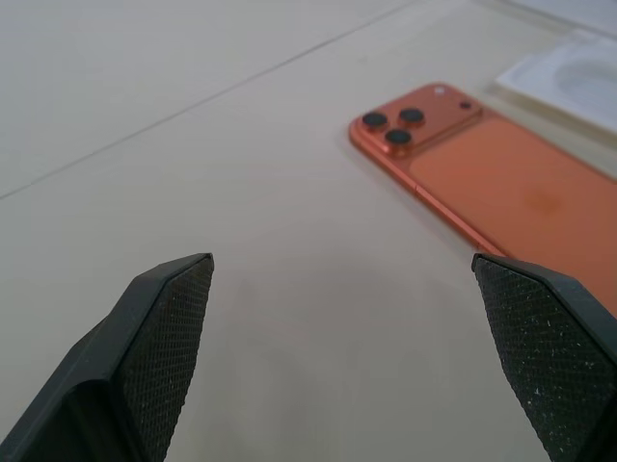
Taking 6.8 inches as the threshold, is the spot at (570, 53) beyond it from the camera?
=> Yep
Taking 5 inches as the threshold, is the spot at (140, 307) beyond it from the camera?
=> Nope
Taking 1 inch as the threshold, is the spot at (529, 379) beyond it from the camera?
=> Yep
Taking 2 inches as the threshold, is the spot at (559, 384) beyond it from the camera?
=> Yep
Taking 20 inches as the threshold, is the spot at (474, 214) beyond it from the camera?
=> Nope
